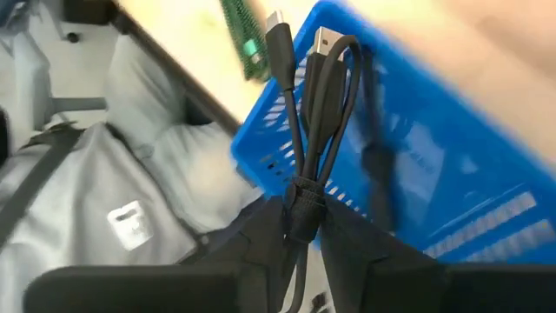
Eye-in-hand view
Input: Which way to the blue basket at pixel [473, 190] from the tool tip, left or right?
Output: right
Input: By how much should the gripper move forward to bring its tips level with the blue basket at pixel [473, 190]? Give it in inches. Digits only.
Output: 2.3
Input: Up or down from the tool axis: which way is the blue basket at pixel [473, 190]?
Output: down
